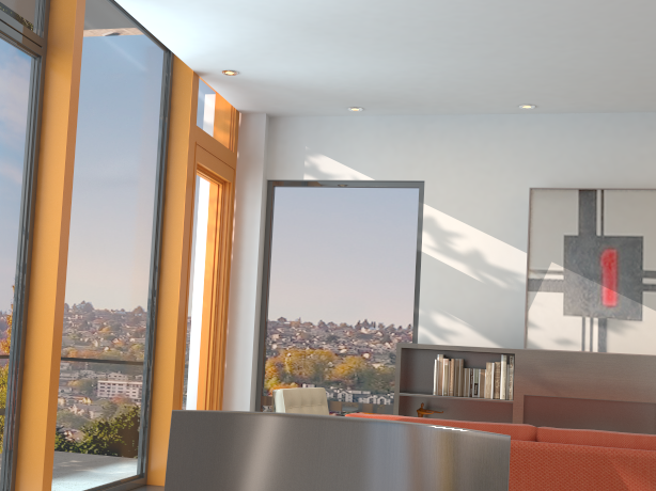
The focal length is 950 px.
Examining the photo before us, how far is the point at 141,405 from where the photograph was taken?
687cm

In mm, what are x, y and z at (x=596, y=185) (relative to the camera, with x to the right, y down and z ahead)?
(2192, -490, 7979)

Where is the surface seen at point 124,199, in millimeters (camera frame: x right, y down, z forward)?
(-1409, -322, 6489)

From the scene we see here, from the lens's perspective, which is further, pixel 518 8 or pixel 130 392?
pixel 130 392

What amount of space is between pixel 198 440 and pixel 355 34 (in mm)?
5230

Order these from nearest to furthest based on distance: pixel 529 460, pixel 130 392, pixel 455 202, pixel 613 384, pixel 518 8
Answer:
pixel 529 460
pixel 518 8
pixel 130 392
pixel 613 384
pixel 455 202

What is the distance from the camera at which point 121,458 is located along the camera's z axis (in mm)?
6523

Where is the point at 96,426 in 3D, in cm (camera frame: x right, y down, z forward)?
(-152, 119, 612)

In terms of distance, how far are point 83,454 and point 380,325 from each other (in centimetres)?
314

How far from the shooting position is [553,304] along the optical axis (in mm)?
7626

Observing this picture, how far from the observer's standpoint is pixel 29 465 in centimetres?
504

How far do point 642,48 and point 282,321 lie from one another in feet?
12.2

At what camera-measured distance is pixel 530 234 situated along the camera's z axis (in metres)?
7.83

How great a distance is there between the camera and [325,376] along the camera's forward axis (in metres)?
8.30

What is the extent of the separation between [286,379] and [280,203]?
1583mm

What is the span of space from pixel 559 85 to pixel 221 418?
6383 millimetres

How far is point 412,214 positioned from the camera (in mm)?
8316

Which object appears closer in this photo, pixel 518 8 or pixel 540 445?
pixel 540 445

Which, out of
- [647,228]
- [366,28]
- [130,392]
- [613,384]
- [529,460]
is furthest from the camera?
[647,228]

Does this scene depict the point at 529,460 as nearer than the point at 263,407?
Yes

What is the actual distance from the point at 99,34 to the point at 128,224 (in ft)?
4.32

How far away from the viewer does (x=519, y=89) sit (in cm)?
743

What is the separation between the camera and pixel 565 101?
7742mm
